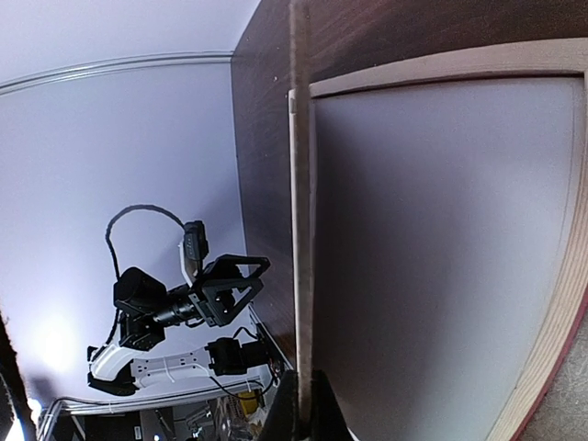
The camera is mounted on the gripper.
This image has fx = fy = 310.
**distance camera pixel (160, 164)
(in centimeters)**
77.4

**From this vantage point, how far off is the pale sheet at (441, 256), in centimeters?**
19.3

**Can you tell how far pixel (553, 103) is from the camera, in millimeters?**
104

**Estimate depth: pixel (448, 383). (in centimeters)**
18.9

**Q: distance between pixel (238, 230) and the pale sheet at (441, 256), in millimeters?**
736

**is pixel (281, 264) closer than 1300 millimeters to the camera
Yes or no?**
Yes

